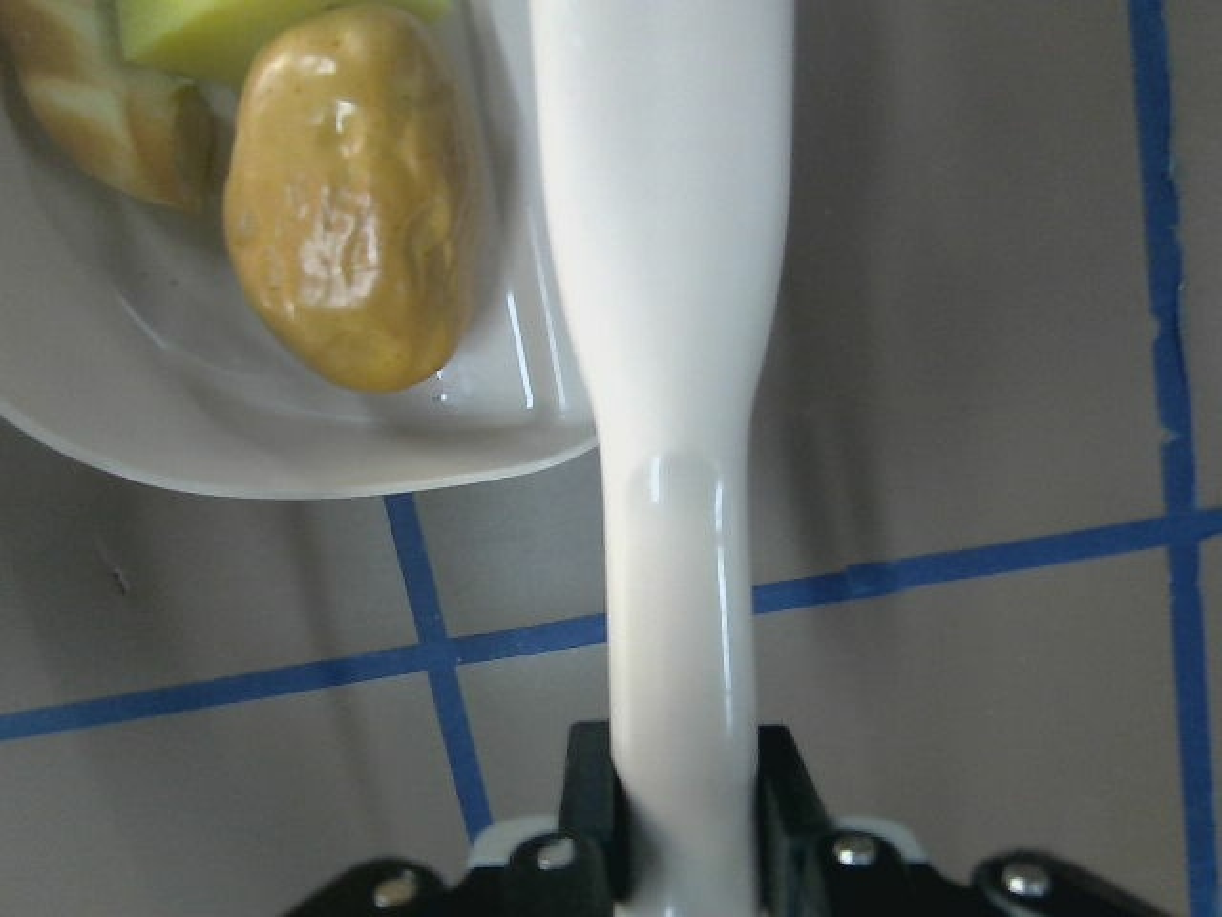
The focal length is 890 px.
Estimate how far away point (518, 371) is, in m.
0.266
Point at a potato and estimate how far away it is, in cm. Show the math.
Location: (350, 190)
Edges: (226, 197), (478, 197)
Apparent size = 478 − 226 = 252 px
Actual size ≈ 6.3 cm
Depth = focal length × actual size ÷ apparent size = 890 × 6.3 ÷ 252 = 22.2 cm
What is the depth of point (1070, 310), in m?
0.256
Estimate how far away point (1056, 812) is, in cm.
29.2
